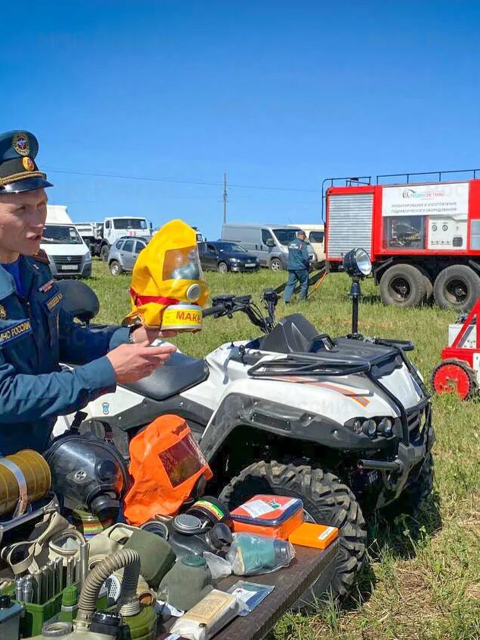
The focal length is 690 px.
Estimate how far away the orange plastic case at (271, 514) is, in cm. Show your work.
Opposite edges: (230, 511), (303, 522)
Real size ≈ 24.4 cm
Size in the image = √((303 - 230)² + (522 - 511)²) = 74 px
Distance = focal length × real size / size in the image = 690 × 24.4 / 74 = 227.5 cm
